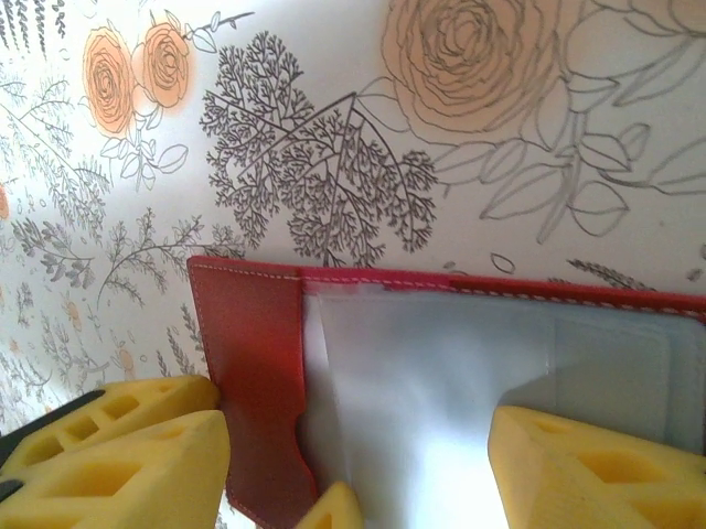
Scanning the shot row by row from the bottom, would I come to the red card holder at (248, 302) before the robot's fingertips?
No
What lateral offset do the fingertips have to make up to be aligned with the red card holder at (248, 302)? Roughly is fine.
Left by 3 cm
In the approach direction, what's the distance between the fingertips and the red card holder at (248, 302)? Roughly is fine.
5 cm
